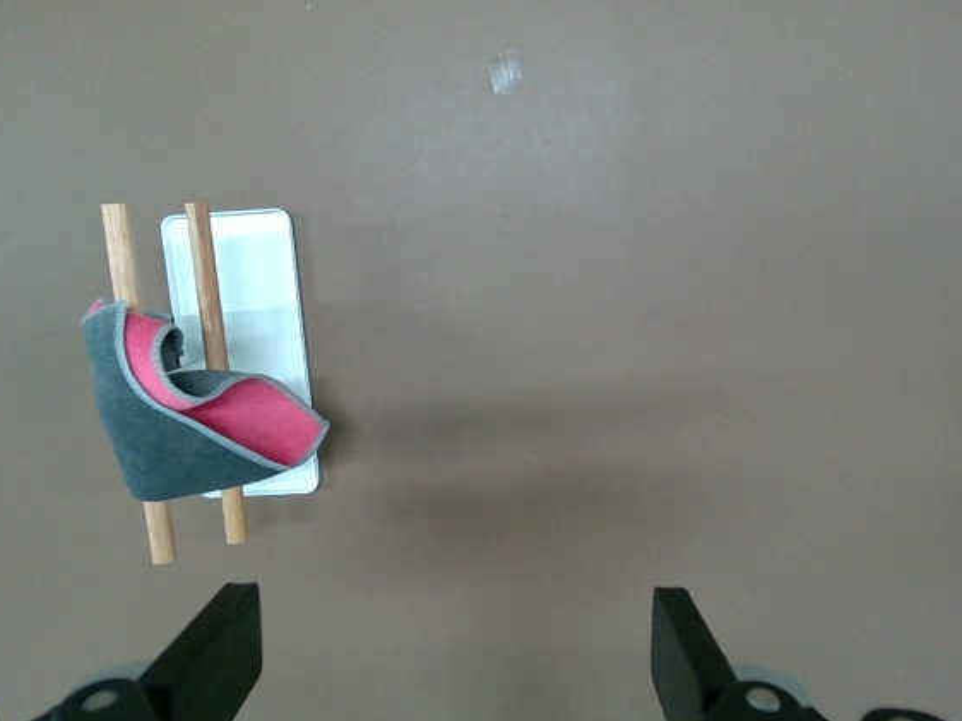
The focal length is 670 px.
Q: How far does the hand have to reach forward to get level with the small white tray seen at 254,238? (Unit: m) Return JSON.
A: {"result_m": 0.386}
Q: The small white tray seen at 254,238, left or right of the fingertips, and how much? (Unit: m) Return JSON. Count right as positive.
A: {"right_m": -0.192}
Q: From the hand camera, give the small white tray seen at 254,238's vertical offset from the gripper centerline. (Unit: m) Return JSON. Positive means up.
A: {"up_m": 0.118}
